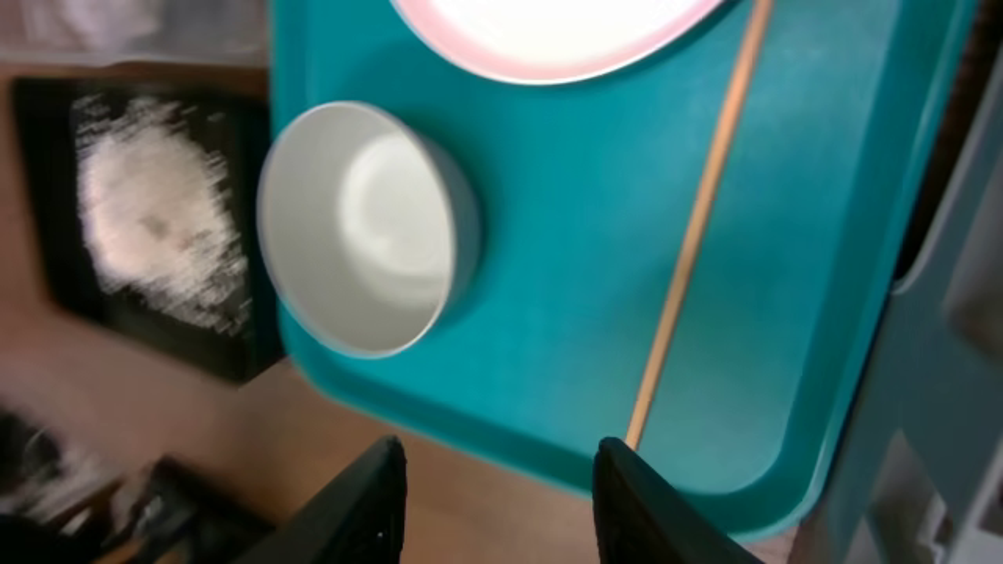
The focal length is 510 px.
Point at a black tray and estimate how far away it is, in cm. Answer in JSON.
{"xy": [235, 357], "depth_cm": 35.7}
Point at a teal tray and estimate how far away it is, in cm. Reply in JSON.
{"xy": [580, 154], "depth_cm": 22.7}
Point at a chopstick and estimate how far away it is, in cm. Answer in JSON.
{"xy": [729, 116], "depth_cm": 19.7}
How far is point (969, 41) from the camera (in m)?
0.160
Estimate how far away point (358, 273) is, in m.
0.289
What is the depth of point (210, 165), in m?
0.348
